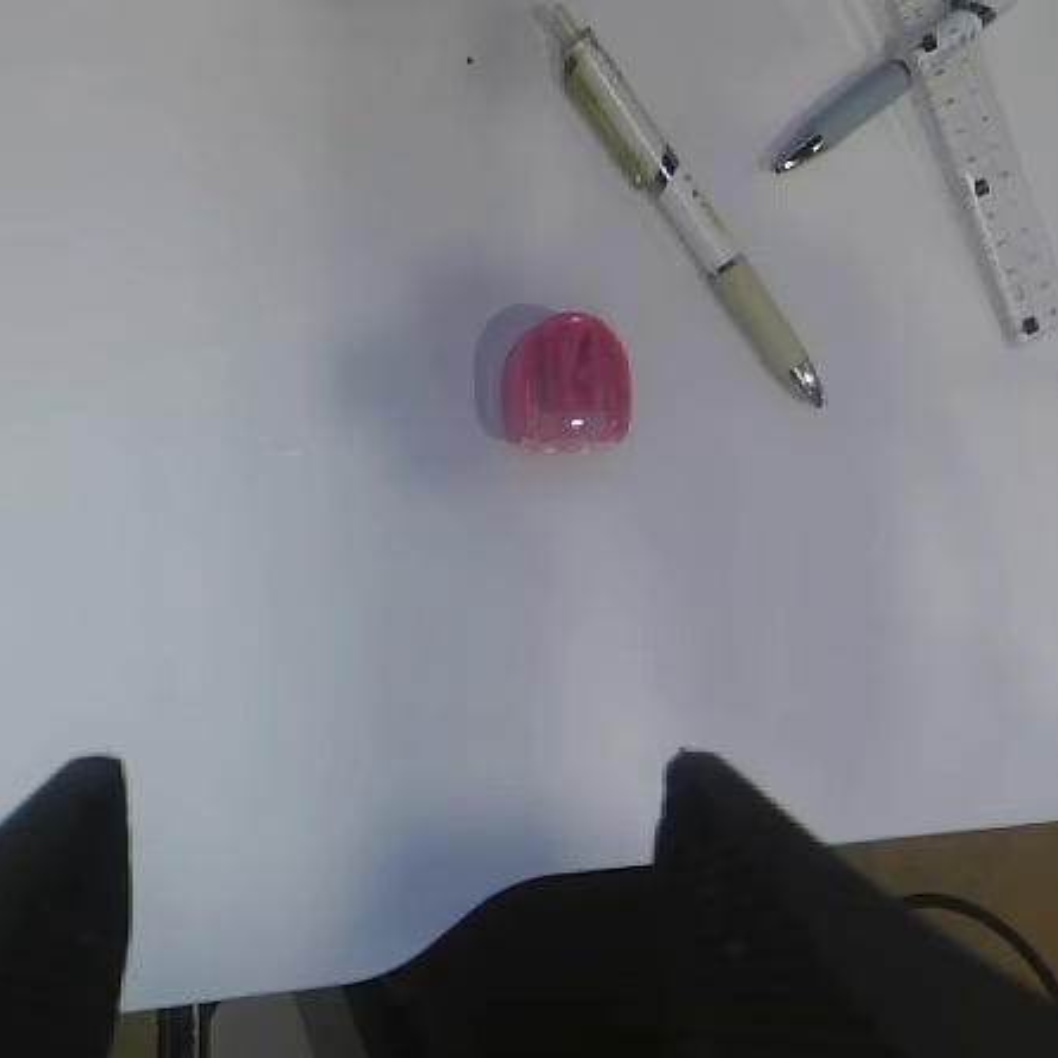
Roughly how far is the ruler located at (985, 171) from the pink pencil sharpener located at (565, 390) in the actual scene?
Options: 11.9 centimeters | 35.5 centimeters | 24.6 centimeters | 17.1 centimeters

17.1 centimeters

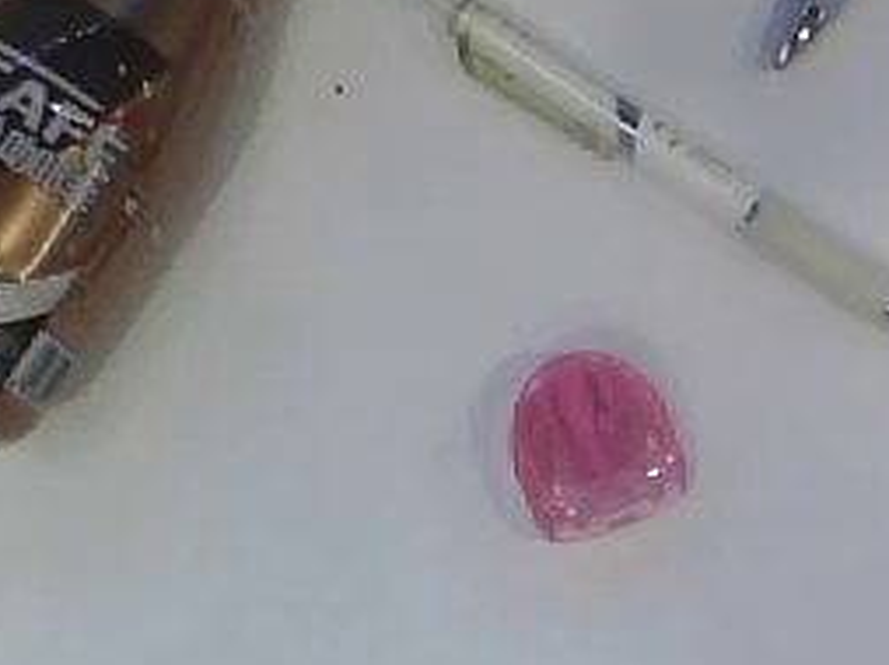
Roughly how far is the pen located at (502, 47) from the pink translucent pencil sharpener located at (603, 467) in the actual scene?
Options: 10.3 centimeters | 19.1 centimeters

10.3 centimeters

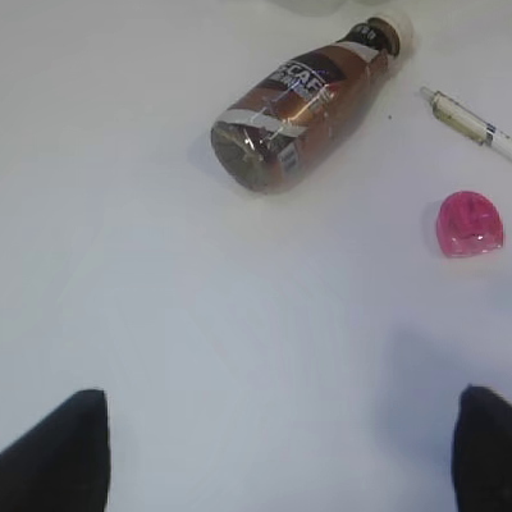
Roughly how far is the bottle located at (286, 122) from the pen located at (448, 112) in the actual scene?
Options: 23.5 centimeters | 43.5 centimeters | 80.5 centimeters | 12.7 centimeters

12.7 centimeters

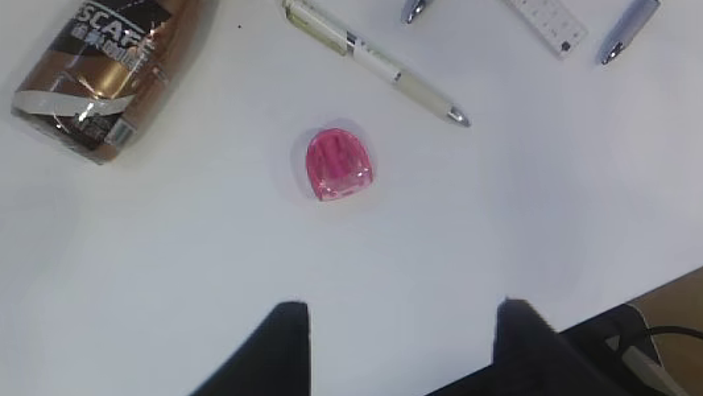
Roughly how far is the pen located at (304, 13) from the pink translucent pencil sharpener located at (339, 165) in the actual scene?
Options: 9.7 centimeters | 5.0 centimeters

9.7 centimeters

